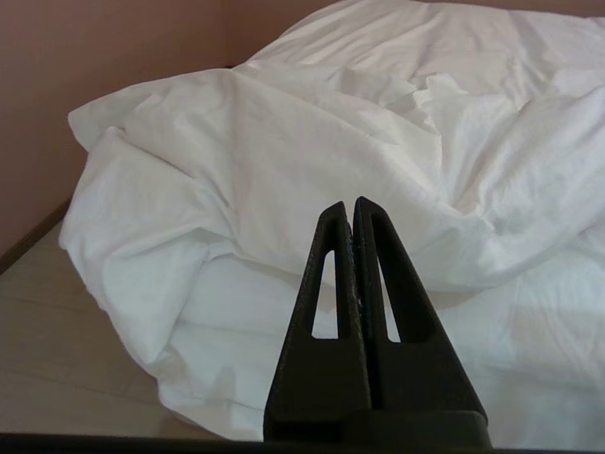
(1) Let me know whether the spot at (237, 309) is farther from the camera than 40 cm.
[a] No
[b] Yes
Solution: [b]
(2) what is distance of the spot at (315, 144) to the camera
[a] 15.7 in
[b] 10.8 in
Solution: [a]
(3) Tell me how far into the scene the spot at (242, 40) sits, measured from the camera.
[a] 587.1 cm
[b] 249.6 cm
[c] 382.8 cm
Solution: [b]
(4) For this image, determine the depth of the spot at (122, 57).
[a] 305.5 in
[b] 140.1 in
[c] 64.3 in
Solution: [c]
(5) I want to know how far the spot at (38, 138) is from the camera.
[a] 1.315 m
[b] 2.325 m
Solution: [a]
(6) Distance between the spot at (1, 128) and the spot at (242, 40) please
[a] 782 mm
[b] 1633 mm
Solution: [b]
